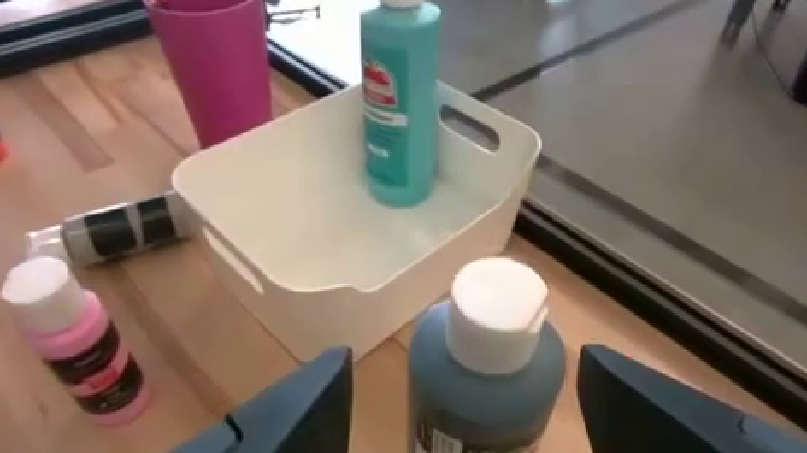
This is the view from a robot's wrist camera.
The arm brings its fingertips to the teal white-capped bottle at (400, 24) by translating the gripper 2.6 cm left, 8.0 cm up and 25.6 cm forward.
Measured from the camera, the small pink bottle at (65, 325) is 24.1 cm away.
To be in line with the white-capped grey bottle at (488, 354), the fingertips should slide 0.6 cm right.
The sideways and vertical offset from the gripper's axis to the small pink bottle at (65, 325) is 16.8 cm left and 4.9 cm down.
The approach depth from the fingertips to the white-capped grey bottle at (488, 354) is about 3.8 cm.
